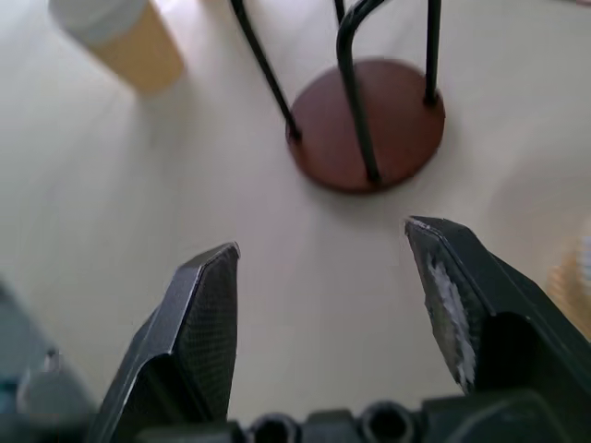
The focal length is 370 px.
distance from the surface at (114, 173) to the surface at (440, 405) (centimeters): 27.9
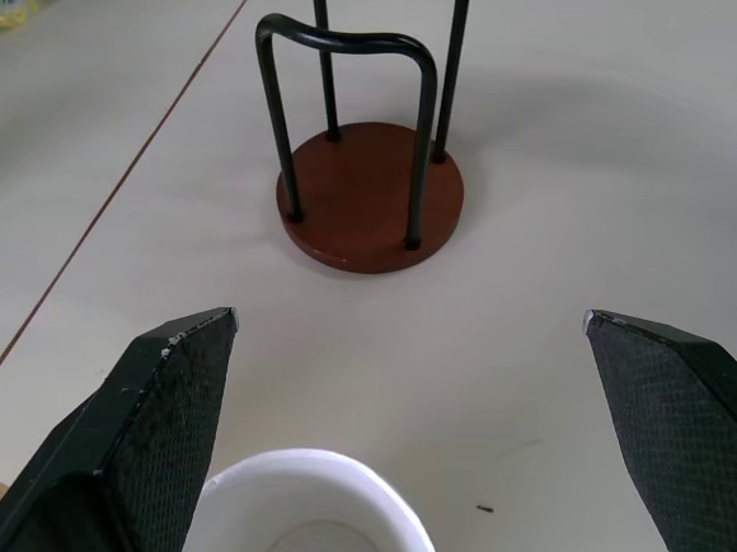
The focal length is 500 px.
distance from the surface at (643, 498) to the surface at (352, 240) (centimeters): 18.6
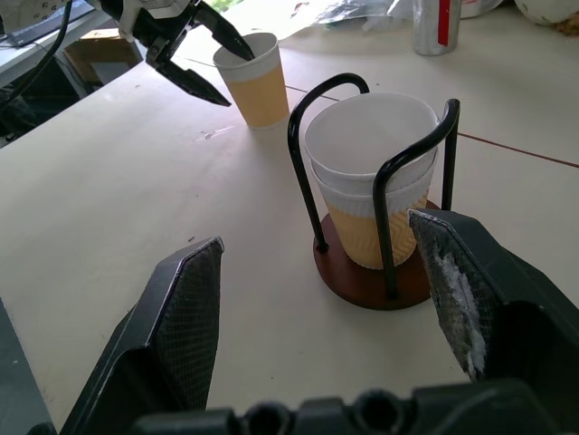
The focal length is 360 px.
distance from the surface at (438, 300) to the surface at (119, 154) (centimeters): 46.6
